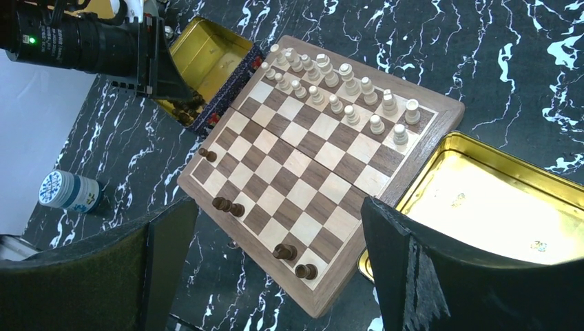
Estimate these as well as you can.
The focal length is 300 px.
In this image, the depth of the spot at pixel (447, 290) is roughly 6.9 centimetres.
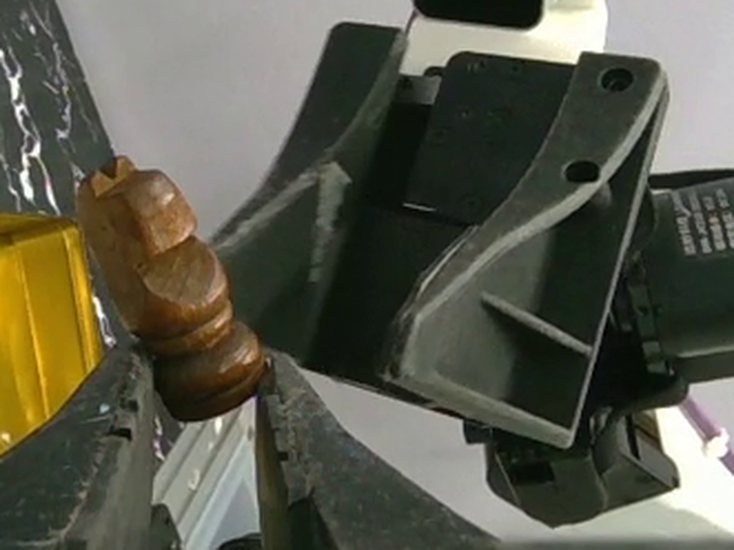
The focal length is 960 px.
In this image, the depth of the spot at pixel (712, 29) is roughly 70.4 centimetres.
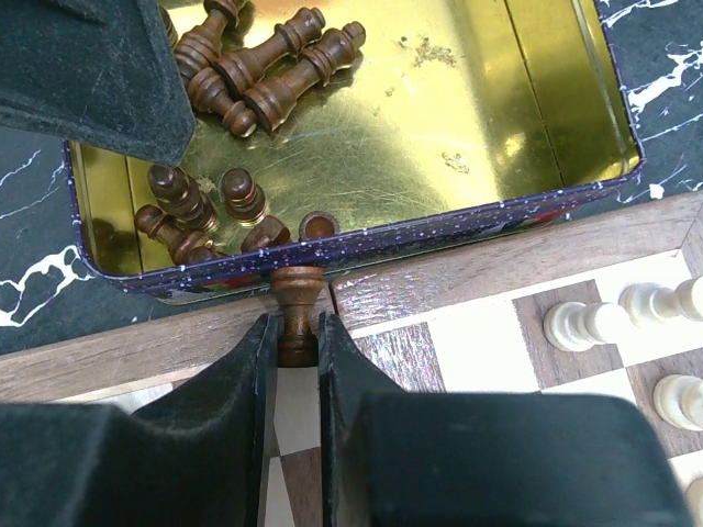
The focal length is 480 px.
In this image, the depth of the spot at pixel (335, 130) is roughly 19.1 centimetres.
